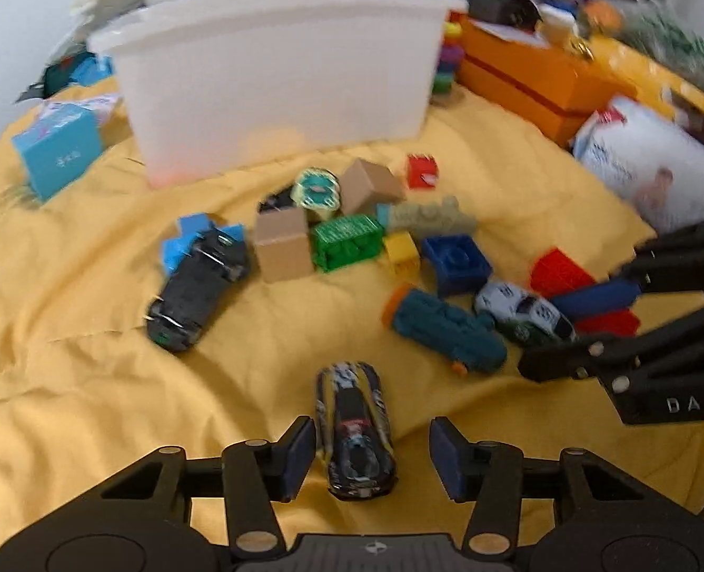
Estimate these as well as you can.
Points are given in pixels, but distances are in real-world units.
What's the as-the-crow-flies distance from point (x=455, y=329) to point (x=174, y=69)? 240mm.
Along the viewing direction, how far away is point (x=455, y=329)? 187mm.
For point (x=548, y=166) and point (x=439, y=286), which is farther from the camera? Point (x=548, y=166).
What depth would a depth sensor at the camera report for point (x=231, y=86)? 243mm.
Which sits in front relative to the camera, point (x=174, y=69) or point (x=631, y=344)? Point (x=631, y=344).
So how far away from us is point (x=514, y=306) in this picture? 195mm.
